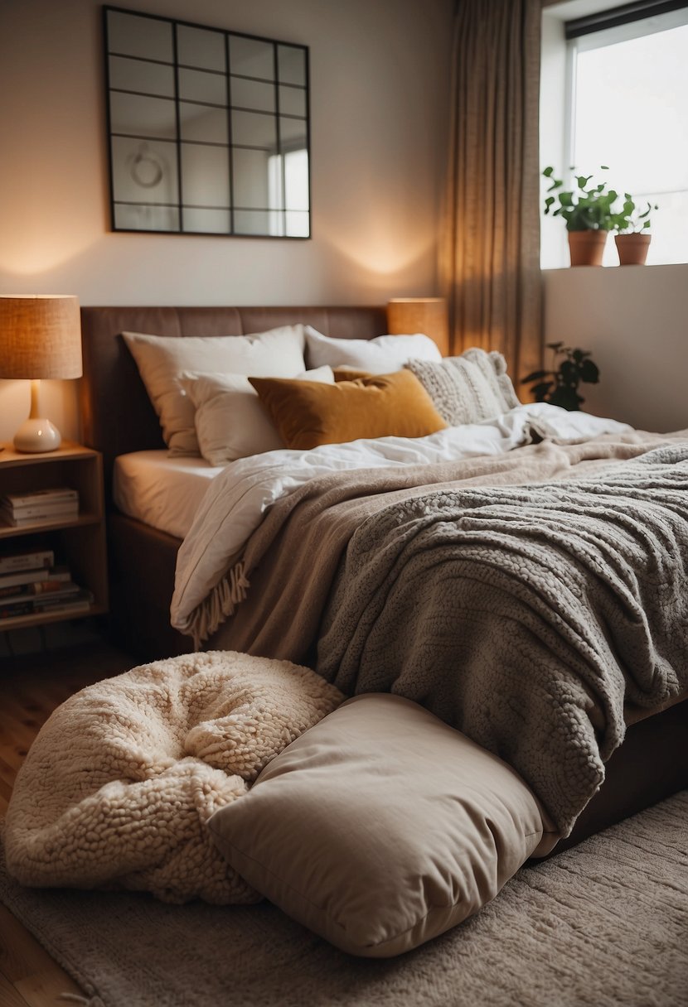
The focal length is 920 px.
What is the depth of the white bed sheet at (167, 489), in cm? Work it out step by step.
Edge pixels: (113, 464), (200, 504)
Real span ≈ 31.4 cm
Apparent span = √((200 − 113)² + (504 − 464)²) = 96 px
Distance from the camera = focal length × real span / apparent span = 920 × 31.4 / 96 = 300.9 cm
